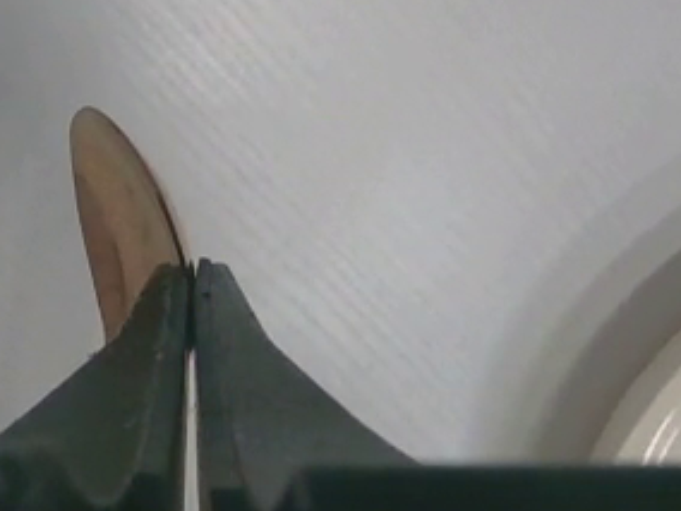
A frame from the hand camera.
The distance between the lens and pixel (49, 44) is 22 cm.
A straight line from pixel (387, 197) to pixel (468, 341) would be 5 cm long.
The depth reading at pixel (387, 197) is 25 cm.
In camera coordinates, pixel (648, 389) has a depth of 27 cm.
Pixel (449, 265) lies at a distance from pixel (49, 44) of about 12 cm.
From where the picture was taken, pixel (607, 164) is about 27 cm away.
